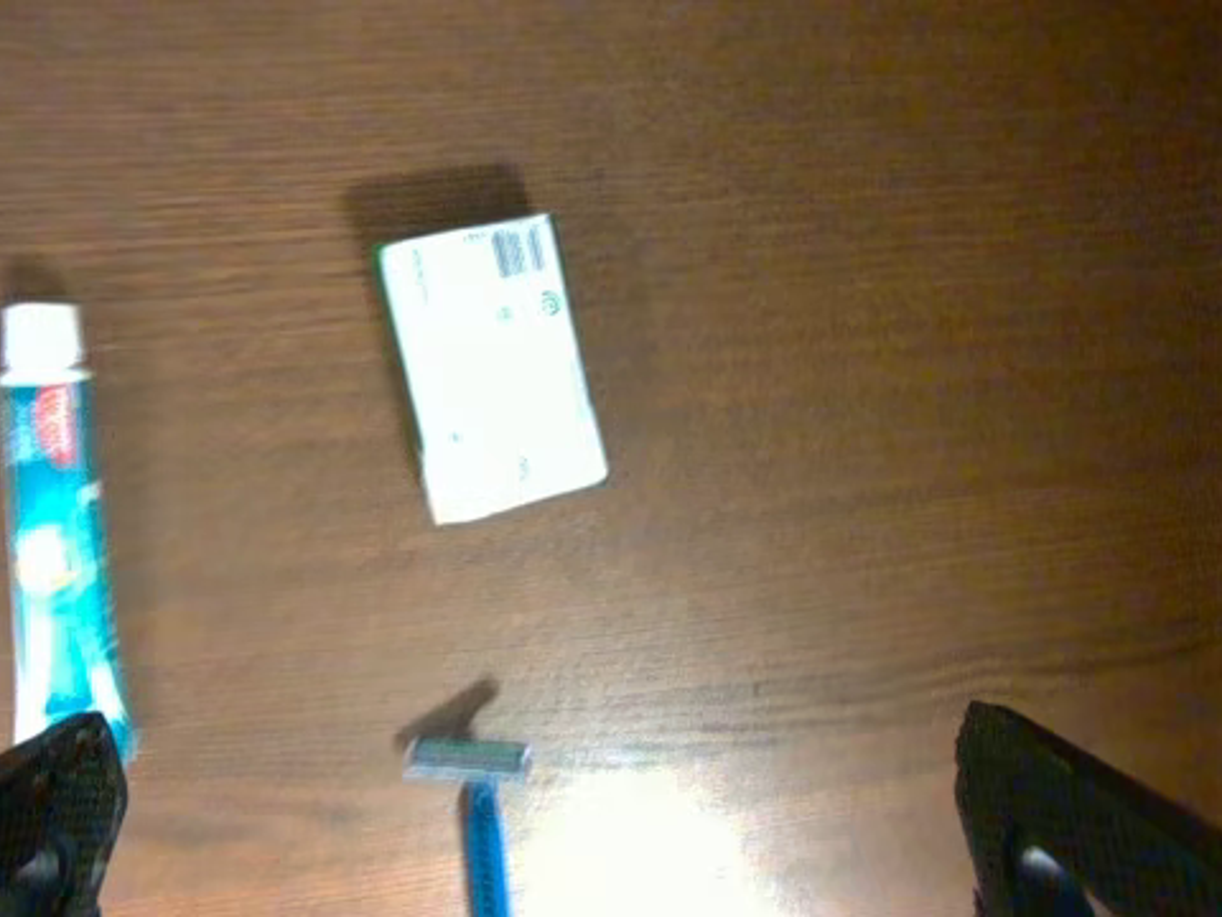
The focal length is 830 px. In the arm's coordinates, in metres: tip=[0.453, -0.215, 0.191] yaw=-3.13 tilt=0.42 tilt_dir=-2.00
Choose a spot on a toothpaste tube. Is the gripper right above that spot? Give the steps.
Toothpaste tube: pixel (70, 673)
Where the gripper would land: (415, 526)
Gap right in the picture: about -0.107 m
Gap up in the picture: about -0.042 m
Picture right, in the arm's axes = (cos(yaw), sin(yaw)) = (cos(-3.13), sin(-3.13)) = (-1.000, -0.012)
Picture up, in the arm's axes = (-sin(yaw), cos(yaw)) = (0.012, -1.000)
Move = gap right * picture right + gap up * picture up = -0.107 * (-1.000, -0.012) + (-0.042) * (0.012, -1.000) = (0.106, 0.043) m
Target = tip + move = (0.453, -0.215) + (0.106, 0.043) = (0.559, -0.172) m
Distance to move = sqrt(0.106^2 + 0.043^2) = 0.114 m
Lined up (within 0.02 m)? 0.114 >= 0.02, so no
